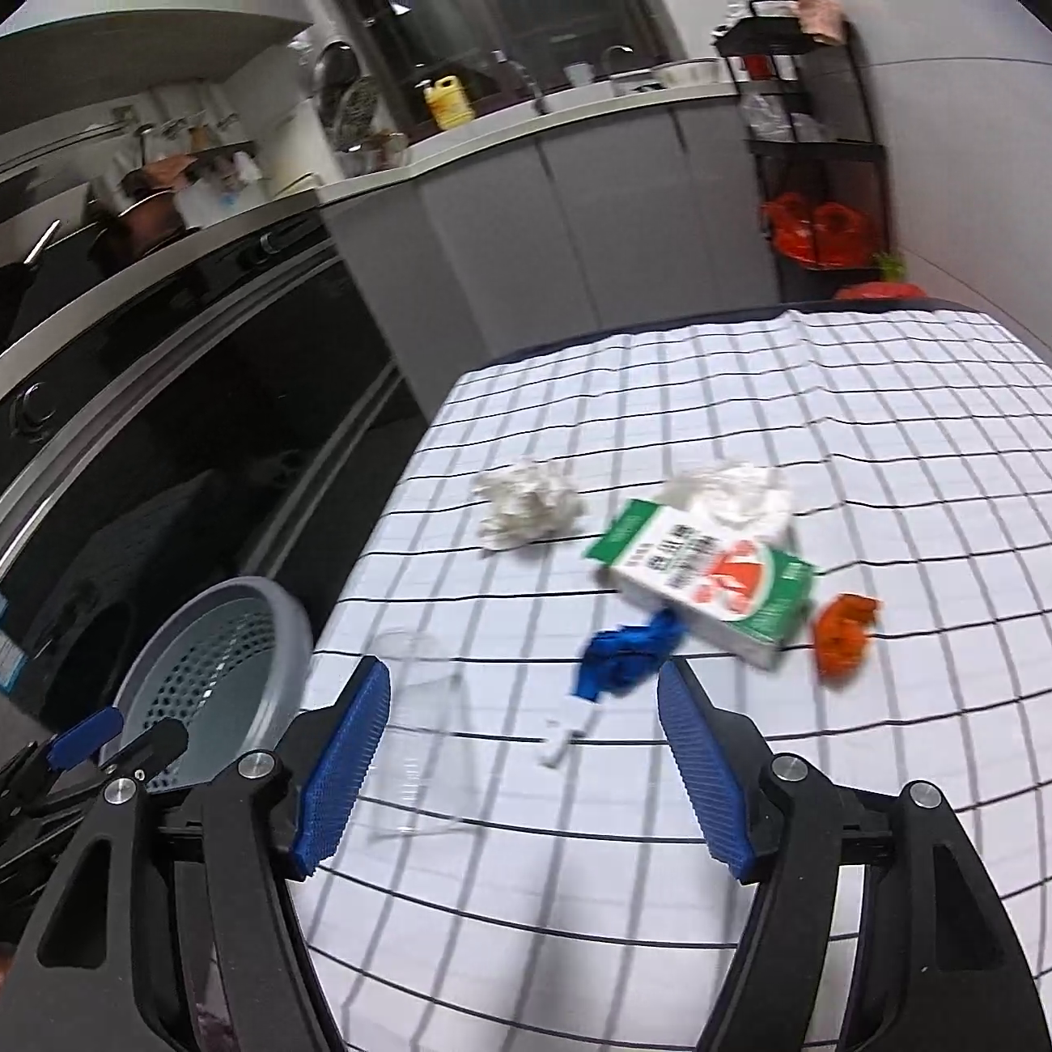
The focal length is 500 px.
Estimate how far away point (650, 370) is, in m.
0.456
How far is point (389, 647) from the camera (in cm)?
31.8
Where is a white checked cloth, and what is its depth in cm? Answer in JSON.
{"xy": [419, 955], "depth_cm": 17.0}
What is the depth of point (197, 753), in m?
0.416
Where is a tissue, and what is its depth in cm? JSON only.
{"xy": [531, 498], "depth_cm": 31.1}
